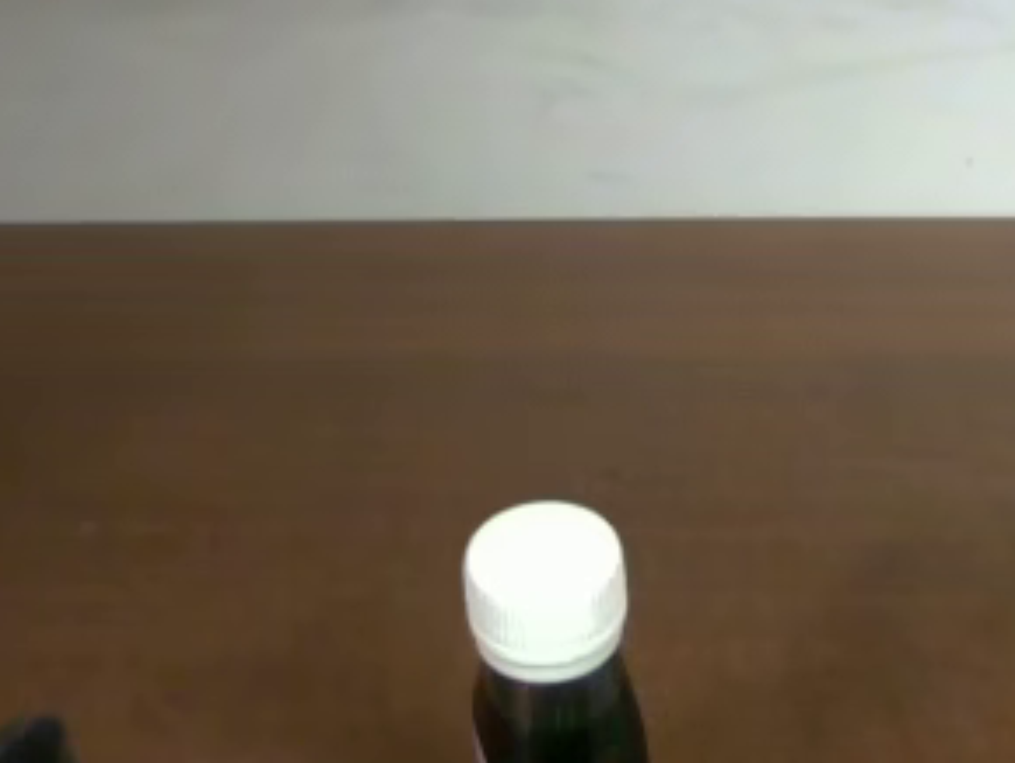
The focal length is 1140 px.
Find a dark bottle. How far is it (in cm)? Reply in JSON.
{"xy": [544, 565], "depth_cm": 20.8}
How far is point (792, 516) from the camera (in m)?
0.40
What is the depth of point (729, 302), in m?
0.54
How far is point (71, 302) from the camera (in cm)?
55.1
